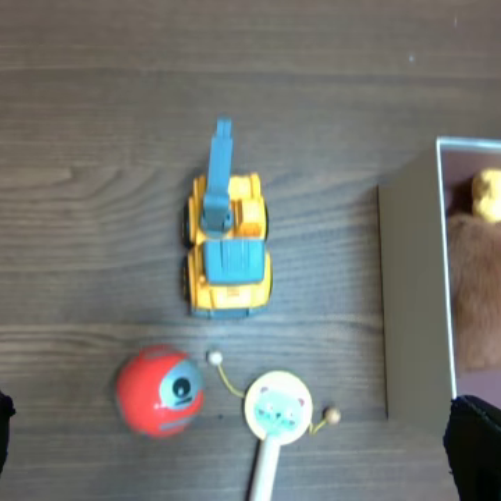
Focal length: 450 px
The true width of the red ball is 5.6 centimeters.
